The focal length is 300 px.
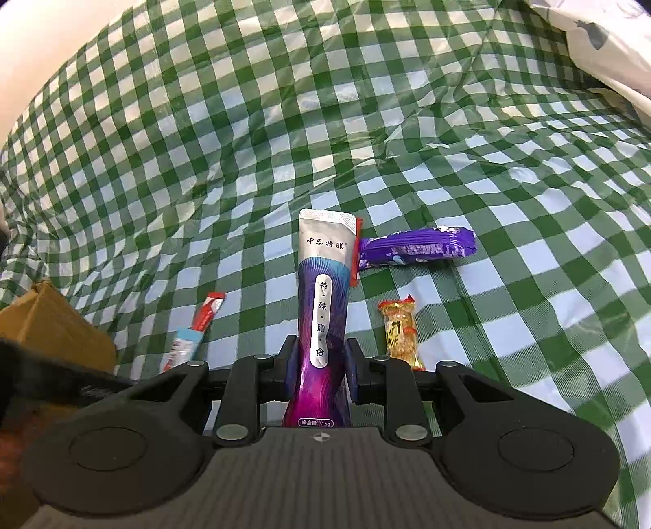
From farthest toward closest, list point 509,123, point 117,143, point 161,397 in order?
point 117,143 → point 509,123 → point 161,397

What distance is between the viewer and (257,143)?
0.444 m

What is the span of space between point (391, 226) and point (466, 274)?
3.77 inches

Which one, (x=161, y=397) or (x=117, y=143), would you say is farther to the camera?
(x=117, y=143)

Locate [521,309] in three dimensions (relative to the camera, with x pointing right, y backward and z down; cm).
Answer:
(14.7, -18.9, 2.7)

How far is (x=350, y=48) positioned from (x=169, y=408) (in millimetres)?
504

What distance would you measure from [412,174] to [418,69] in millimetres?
215

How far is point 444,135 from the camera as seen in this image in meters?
0.380

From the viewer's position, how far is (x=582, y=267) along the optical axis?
185 mm

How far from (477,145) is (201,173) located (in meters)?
0.431

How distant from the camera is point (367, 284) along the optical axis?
26.3 centimetres

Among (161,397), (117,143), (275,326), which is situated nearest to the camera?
(161,397)

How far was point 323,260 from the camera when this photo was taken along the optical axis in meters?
0.140

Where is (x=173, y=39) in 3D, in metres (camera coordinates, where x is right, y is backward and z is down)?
(-0.247, -0.351, -0.390)

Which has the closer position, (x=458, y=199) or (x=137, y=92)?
(x=458, y=199)

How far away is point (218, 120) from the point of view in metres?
0.425

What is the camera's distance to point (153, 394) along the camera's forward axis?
0.235 ft

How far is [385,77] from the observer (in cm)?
40.2

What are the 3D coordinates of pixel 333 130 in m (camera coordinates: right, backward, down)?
(0.018, -0.435, -0.218)

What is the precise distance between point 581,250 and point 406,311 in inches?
6.85

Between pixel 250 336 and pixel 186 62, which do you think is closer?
pixel 250 336

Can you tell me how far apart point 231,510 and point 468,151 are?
0.421 meters

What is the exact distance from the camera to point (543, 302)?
18.4 centimetres
